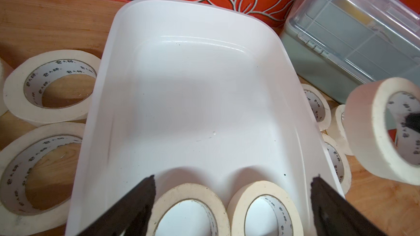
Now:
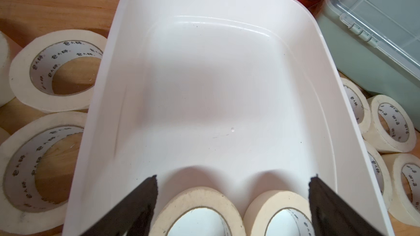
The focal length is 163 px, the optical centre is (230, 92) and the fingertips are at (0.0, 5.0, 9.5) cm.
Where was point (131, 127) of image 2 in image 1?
[123, 136]
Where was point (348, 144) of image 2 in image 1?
[311, 141]
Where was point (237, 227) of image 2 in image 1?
[221, 214]
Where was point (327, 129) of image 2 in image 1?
[294, 127]
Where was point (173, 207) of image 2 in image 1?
[162, 201]
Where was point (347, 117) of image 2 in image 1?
[308, 118]
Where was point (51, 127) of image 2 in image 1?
[45, 137]
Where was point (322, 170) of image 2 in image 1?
[293, 163]
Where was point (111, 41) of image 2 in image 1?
[105, 60]
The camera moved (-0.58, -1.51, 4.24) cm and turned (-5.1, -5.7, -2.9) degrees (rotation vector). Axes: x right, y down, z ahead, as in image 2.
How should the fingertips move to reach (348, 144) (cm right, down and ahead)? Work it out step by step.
Match in image 1: (311, 141)
Lens distortion: small
Without the rotation = (311, 141) rotated by (5.1, 5.7, 2.9) degrees = (328, 132)
Shift in x = 328 - 348 = -20 px
Pixels from centre = 328 - 230 = 98 px
Depth = (focal length × move right - pixels from centre × move ahead) / shift = (163 × (-0.58) - 98 × 4.24) / (-20) = (-94.54 - 415.52) / (-20) = -510.06 / (-20) = 25.5 cm
Right of the camera ≈ 18.5 cm
Down from the camera ≈ 7.7 cm
Offset = (right, down, depth) - fingertips = (18.5, 7.7, 25.5) - (0.0, 5.0, 9.5) = (18.5, 2.7, 16.0) cm
If I closed now, would that point be between the fingertips? no
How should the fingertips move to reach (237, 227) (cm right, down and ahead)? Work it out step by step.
Match in image 1: (221, 214)
Lens distortion: small
Without the rotation = (221, 214) rotated by (5.1, 5.7, 2.9) degrees = (232, 192)
Shift in y = 192 - 227 = -35 px
Pixels from centre = 192 - 92 = 100 px
Depth = (focal length × move down - pixels from centre × move ahead) / shift = (163 × (-1.51) - 100 × 4.24) / (-35) = (-246.13 - 424) / (-35) = -670.13 / (-35) = 19.1 cm
Right of the camera ≈ 0.9 cm
Down from the camera ≈ 14.9 cm
Offset = (right, down, depth) - fingertips = (0.9, 14.9, 19.1) - (0.0, 5.0, 9.5) = (0.9, 9.9, 9.6) cm
If I closed now, would that point be between the fingertips? no
